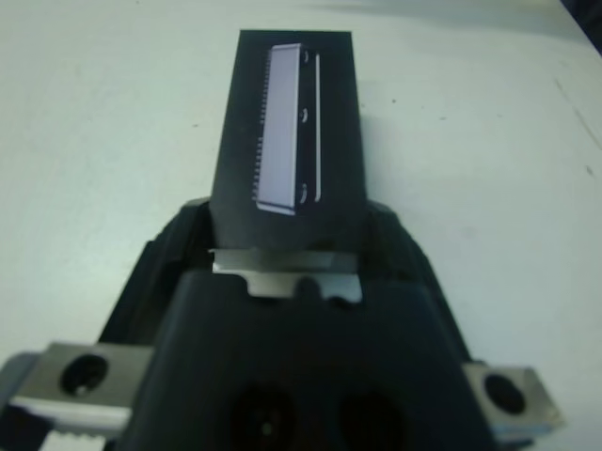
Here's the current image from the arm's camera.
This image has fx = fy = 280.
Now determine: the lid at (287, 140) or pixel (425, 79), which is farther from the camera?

Pixel (425, 79).

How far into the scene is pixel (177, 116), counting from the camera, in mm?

169 mm.

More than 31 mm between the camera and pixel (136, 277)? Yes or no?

Yes.

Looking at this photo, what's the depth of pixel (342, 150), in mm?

106 mm.

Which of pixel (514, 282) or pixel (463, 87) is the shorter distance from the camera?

Pixel (514, 282).

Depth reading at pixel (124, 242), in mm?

136 mm.

